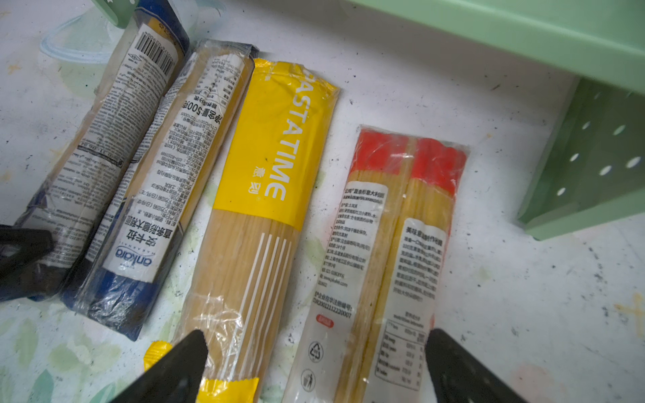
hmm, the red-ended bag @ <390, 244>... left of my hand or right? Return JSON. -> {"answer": "right"}
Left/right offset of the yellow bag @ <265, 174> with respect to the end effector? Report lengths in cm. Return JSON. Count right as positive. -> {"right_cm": -3.8}
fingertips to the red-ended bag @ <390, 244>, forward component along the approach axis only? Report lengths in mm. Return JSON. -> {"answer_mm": 65}
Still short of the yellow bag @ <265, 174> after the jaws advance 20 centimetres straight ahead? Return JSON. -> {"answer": false}
